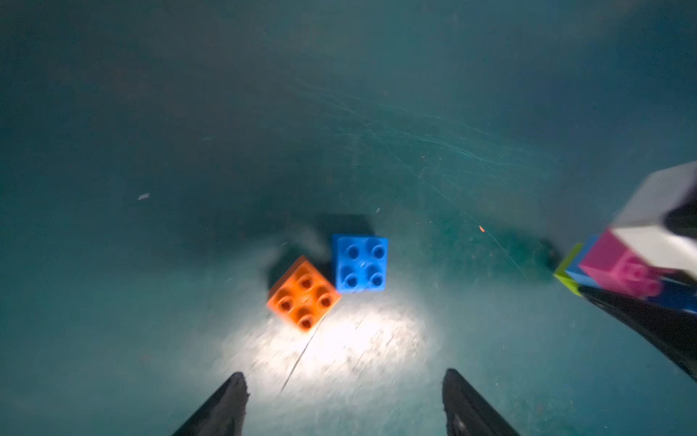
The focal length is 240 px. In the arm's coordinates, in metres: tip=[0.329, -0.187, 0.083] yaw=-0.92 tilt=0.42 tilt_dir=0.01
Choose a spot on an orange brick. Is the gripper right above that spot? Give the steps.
Orange brick: at (303, 293)
Going straight down, the gripper lands at: (322, 309)
Offset right in the picture: about -0.010 m
Offset up in the picture: about 0.010 m
Picture right, in the arm's axes = (cos(yaw), sin(yaw)) = (cos(-0.92), sin(-0.92)) = (0.606, -0.796)
Picture up, in the arm's axes = (-sin(yaw), cos(yaw)) = (0.796, 0.606)
Move = offset right * picture right + offset up * picture up = -0.010 * (0.606, -0.796) + 0.010 * (0.796, 0.606) = (0.002, 0.014) m
Target = tip + move = (0.329, -0.187) + (0.002, 0.014) = (0.331, -0.173) m
Length of the move = sqrt(0.002^2 + 0.014^2) = 0.014 m
Lined up (within 0.02 m)? 0.014 < 0.02, so yes
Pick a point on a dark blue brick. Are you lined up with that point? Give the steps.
Dark blue brick: at (360, 262)
Going straight down, the gripper lands at: (322, 309)
Offset right in the picture: about 0.023 m
Offset up in the picture: about 0.025 m
Picture right, in the arm's axes = (cos(yaw), sin(yaw)) = (cos(-0.92), sin(-0.92)) = (0.606, -0.796)
Picture up, in the arm's axes = (-sin(yaw), cos(yaw)) = (0.796, 0.606)
Move = offset right * picture right + offset up * picture up = 0.023 * (0.606, -0.796) + 0.025 * (0.796, 0.606) = (0.034, -0.003) m
Target = tip + move = (0.329, -0.187) + (0.034, -0.003) = (0.363, -0.190) m
Length of the move = sqrt(0.034^2 + (-0.003)^2) = 0.034 m
Lined up (within 0.02 m)? 0.034 >= 0.02, so no
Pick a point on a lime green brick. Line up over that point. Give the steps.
Lime green brick: at (565, 271)
Going straight down, the gripper lands at: (322, 309)
Offset right in the picture: about 0.195 m
Offset up in the picture: about 0.006 m
Picture right, in the arm's axes = (cos(yaw), sin(yaw)) = (cos(-0.92), sin(-0.92)) = (0.606, -0.796)
Picture up, in the arm's axes = (-sin(yaw), cos(yaw)) = (0.796, 0.606)
Move = offset right * picture right + offset up * picture up = 0.195 * (0.606, -0.796) + 0.006 * (0.796, 0.606) = (0.123, -0.152) m
Target = tip + move = (0.329, -0.187) + (0.123, -0.152) = (0.452, -0.339) m
Length of the move = sqrt(0.123^2 + (-0.152)^2) = 0.196 m
Lined up before the move (within 0.02 m)? 0.196 >= 0.02, so no
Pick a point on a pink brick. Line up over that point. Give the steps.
Pink brick: at (618, 270)
Going straight down, the gripper lands at: (322, 309)
Offset right in the picture: about 0.176 m
Offset up in the picture: about 0.020 m
Picture right, in the arm's axes = (cos(yaw), sin(yaw)) = (cos(-0.92), sin(-0.92)) = (0.606, -0.796)
Picture up, in the arm's axes = (-sin(yaw), cos(yaw)) = (0.796, 0.606)
Move = offset right * picture right + offset up * picture up = 0.176 * (0.606, -0.796) + 0.020 * (0.796, 0.606) = (0.123, -0.128) m
Target = tip + move = (0.329, -0.187) + (0.123, -0.128) = (0.452, -0.315) m
Length of the move = sqrt(0.123^2 + (-0.128)^2) = 0.178 m
Lined up before the move (within 0.02 m)? 0.178 >= 0.02, so no
